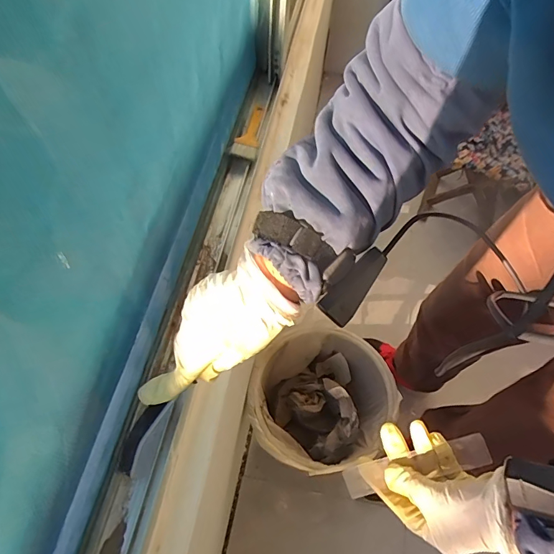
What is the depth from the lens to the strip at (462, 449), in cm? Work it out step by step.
Opposite edges: (345, 485), (487, 448)
Real span parallel to the image plane ≈ 14.0 cm
Apparent span = √((487 − 345)² + (485 − 448)²) = 147 px
Focal length ≈ 400 px
Depth = focal length × real span / apparent span = 400 × 14.0 / 147 = 38.1 cm
